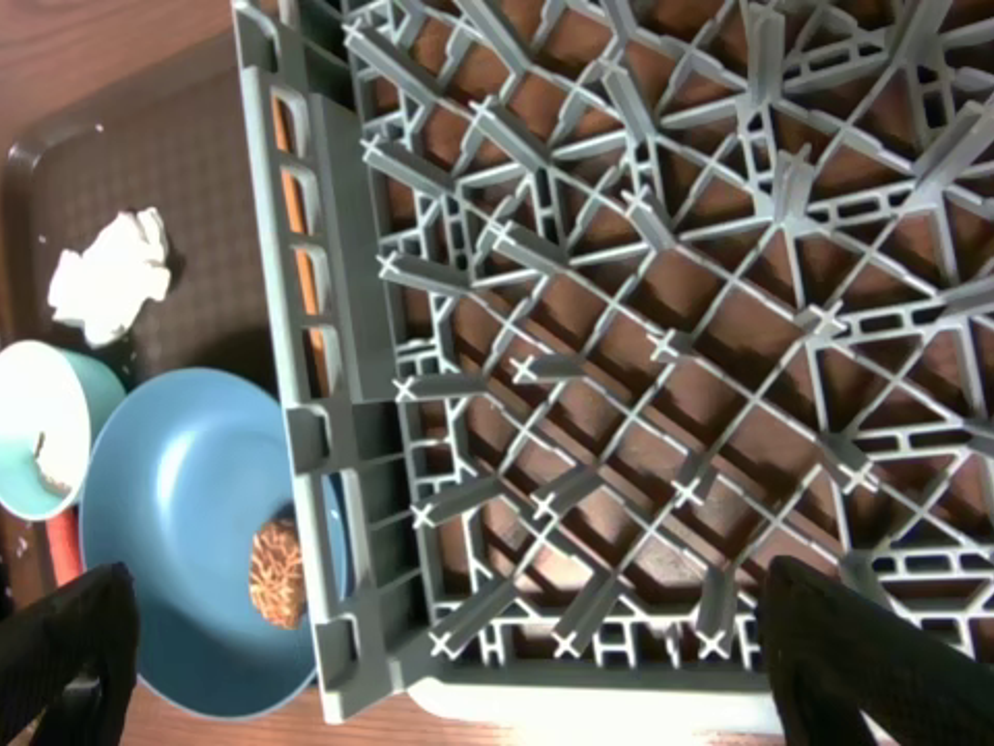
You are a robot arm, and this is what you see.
From the camera, how far is the dishwasher rack located at <667, 272>?
Answer: 32.2 centimeters
From the wrist camera, does the dishwasher rack located at <667, 272> show up left or right of the gripper?
Answer: right
